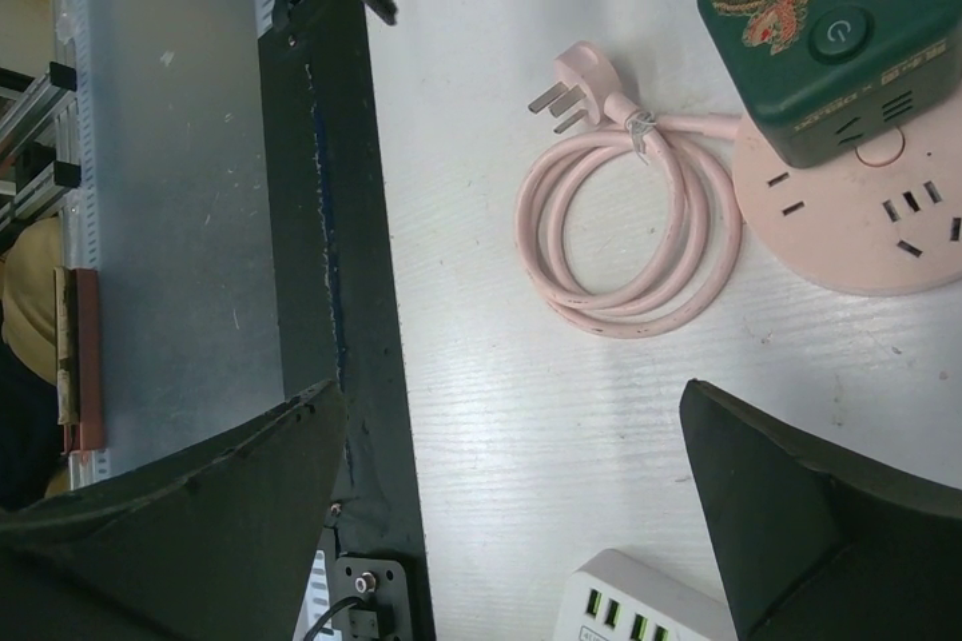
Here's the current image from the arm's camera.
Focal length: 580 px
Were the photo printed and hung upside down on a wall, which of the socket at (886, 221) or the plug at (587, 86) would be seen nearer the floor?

The plug

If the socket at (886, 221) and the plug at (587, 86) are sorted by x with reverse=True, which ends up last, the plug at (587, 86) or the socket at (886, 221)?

The plug

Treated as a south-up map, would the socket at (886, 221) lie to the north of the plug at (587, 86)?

Yes

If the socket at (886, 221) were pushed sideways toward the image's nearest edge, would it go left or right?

Right

